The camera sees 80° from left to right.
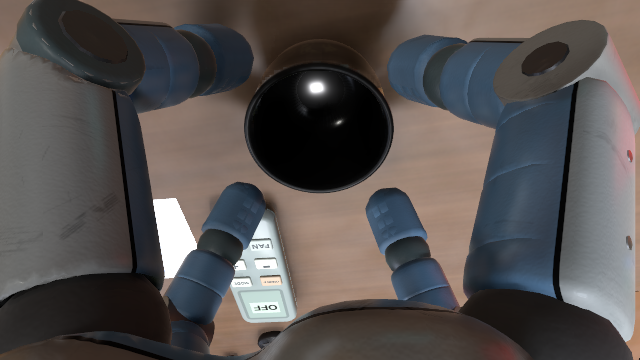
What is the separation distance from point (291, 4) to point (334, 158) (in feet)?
0.24

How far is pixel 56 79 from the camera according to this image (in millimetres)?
63

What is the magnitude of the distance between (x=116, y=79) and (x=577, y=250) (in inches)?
3.17

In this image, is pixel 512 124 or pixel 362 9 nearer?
pixel 512 124

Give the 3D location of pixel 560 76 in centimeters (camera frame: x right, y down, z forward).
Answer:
(4.4, -1.9, 6.9)

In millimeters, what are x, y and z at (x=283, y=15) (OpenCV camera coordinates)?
(-17, -77, 178)

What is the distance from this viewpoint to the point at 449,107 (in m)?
0.10

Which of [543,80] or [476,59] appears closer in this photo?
[543,80]

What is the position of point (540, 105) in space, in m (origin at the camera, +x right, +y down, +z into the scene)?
(0.039, -0.013, 0.067)

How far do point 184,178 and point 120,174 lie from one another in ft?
0.62

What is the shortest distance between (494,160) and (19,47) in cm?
8.7

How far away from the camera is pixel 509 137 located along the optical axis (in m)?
0.07

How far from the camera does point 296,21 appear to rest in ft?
0.59

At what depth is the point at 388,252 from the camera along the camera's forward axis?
0.520 ft

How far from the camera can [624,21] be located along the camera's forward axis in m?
0.18

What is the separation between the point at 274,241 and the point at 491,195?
0.646 feet

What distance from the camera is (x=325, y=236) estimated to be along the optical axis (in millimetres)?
270

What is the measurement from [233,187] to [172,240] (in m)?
0.14

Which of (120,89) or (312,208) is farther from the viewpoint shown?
(312,208)

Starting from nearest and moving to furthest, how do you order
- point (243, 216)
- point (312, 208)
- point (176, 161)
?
point (243, 216) < point (176, 161) < point (312, 208)

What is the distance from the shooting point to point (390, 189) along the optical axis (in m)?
0.17

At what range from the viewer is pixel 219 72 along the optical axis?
11.4 centimetres

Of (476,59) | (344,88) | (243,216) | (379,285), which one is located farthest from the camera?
(379,285)
